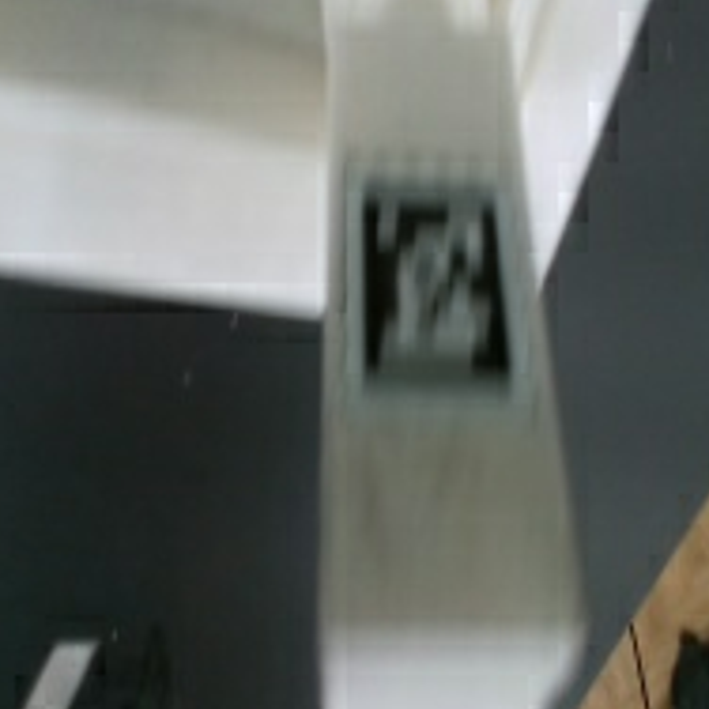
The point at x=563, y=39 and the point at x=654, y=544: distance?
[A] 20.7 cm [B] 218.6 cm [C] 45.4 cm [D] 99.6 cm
A
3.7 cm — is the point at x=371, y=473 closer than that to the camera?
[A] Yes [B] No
B
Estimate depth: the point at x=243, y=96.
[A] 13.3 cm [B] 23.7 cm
A
